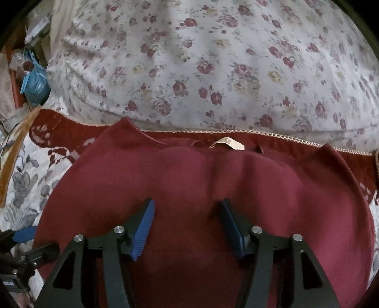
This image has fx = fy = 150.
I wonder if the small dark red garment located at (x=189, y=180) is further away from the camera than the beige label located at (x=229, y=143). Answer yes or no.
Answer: no
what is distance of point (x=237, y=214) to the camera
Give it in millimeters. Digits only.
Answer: 91
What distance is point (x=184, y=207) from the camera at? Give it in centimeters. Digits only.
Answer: 11.9
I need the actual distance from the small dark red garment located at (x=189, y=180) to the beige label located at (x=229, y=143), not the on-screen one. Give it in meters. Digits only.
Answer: 0.078
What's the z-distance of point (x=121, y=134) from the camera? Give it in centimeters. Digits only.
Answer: 18.2
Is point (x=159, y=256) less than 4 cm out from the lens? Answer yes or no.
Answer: no
